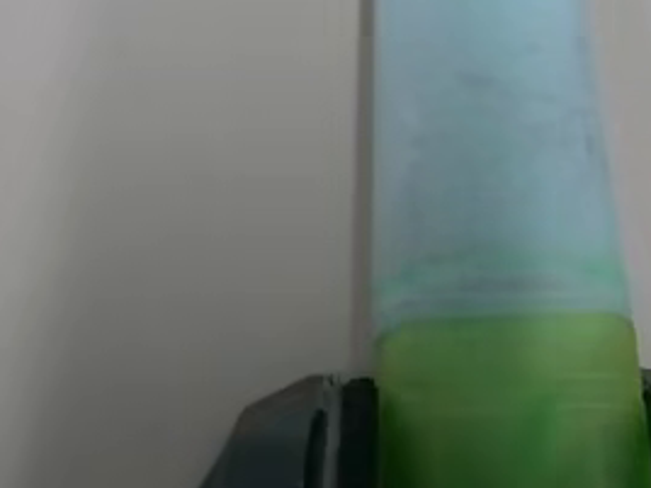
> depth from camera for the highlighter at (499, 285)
Approximately 8.9 centimeters.
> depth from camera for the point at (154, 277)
Approximately 11.2 centimeters.
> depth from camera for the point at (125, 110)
Approximately 12.5 centimeters.
